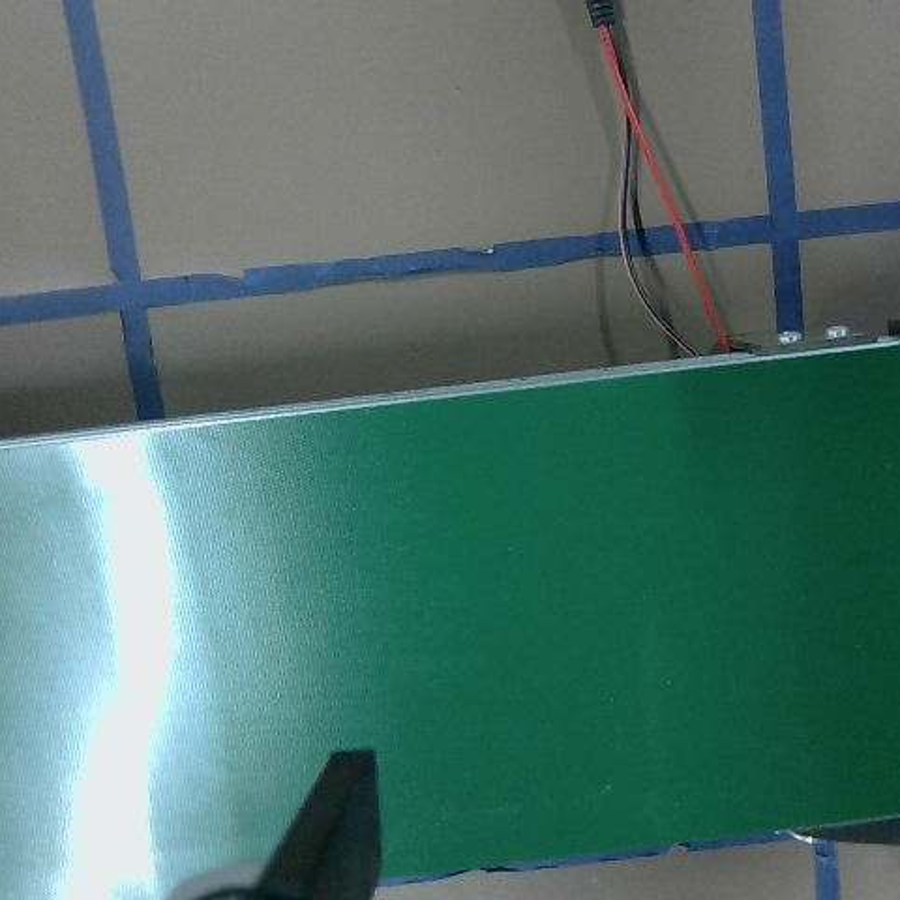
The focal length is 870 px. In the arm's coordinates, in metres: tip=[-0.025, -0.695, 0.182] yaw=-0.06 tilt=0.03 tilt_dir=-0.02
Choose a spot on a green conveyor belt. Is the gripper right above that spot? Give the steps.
Green conveyor belt: pixel (625, 610)
Spot straight below the gripper: (604, 615)
Error right in the picture ≈ 0.007 m
Error up in the picture ≈ 0.001 m
Picture right, in the arm's axes = (cos(yaw), sin(yaw)) = (cos(-0.06), sin(-0.06)) = (0.998, -0.060)
Picture up, in the arm's axes = (-sin(yaw), cos(yaw)) = (0.060, 0.998)
Move = error right × picture right + error up × picture up = 0.007 × (0.998, -0.060) + 0.001 × (0.060, 0.998) = (0.007, 0.001) m
New position = tip + move = (-0.025, -0.695) + (0.007, 0.001) = (-0.018, -0.694) m
Length of the move = √(0.007² + 0.001²) = 0.007 m
Lined up (within 0.02 m)? 0.007 < 0.02, so yes
